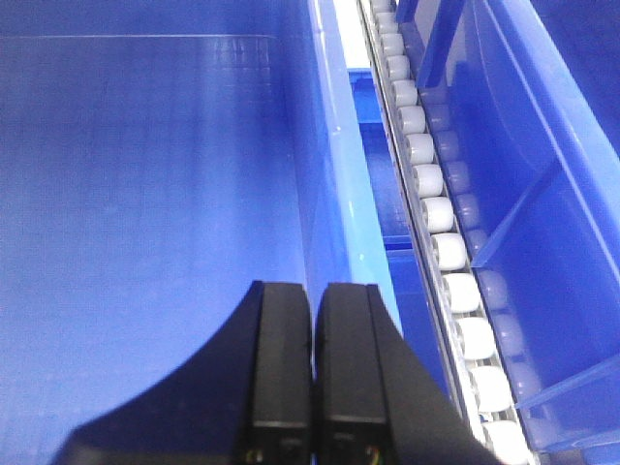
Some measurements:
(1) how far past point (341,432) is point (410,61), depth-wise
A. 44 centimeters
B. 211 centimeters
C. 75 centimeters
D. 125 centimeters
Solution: A
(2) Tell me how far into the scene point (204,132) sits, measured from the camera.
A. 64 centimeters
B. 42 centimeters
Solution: B
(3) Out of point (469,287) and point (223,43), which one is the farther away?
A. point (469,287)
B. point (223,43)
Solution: B
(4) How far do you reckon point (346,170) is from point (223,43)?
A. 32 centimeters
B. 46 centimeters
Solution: A
